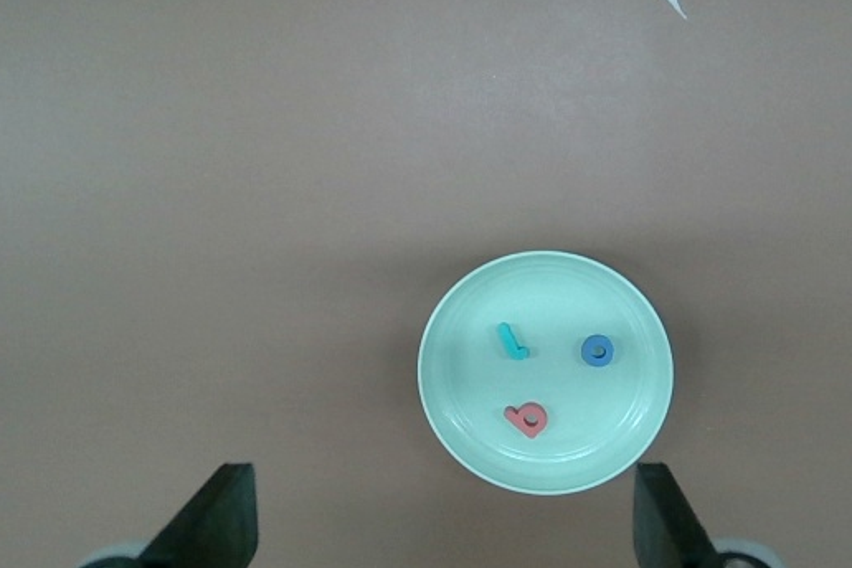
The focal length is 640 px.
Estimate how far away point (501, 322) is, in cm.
51.2
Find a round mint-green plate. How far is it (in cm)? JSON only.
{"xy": [557, 298], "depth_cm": 50.6}
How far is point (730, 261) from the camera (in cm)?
49.8
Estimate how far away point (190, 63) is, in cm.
51.3
